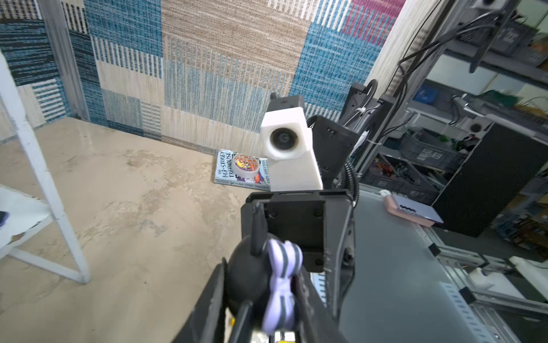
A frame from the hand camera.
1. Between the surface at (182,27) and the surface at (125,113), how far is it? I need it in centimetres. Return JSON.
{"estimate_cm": 36.1}
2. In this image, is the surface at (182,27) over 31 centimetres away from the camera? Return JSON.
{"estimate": true}
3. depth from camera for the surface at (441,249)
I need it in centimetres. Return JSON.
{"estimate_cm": 58.5}
